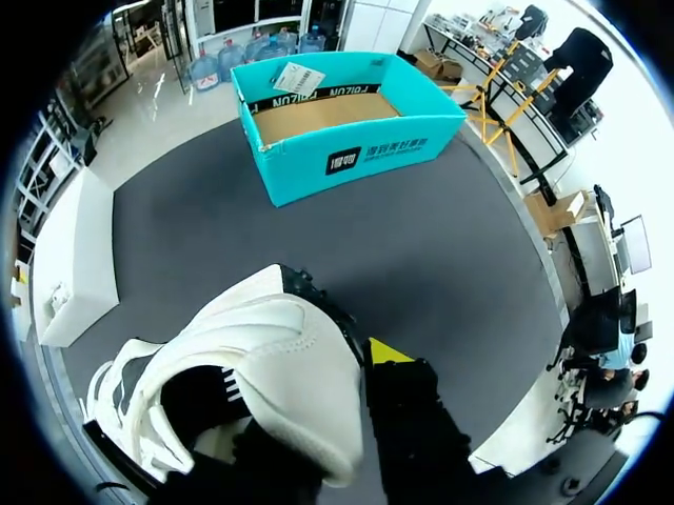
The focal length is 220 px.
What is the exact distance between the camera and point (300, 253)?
35.9 cm

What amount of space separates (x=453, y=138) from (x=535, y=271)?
1.507 ft

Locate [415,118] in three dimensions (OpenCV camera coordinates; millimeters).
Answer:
(101, -227, 294)

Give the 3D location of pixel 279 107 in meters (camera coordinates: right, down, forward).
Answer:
(-0.181, -0.373, 0.430)

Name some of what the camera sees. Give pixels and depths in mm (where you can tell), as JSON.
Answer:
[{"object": "teal box", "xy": [348, 158], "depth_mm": 331}, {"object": "white shoebox", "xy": [74, 254]}]

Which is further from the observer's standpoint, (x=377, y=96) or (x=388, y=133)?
(x=377, y=96)

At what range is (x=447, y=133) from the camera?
378 mm

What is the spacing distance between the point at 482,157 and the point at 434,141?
285 millimetres

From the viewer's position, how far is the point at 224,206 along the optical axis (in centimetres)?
35.2

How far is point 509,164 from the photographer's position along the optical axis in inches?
71.93

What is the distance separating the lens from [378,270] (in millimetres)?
379

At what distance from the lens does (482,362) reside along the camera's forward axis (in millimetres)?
372

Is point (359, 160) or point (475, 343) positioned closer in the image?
point (359, 160)

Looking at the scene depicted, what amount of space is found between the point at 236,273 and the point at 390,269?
0.263 metres

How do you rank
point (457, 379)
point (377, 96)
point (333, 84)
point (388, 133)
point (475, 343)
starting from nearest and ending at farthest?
1. point (388, 133)
2. point (457, 379)
3. point (475, 343)
4. point (333, 84)
5. point (377, 96)

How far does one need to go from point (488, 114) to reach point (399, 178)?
9.885 ft

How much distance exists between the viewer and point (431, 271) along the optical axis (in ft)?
1.310

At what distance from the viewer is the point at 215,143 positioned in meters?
0.381
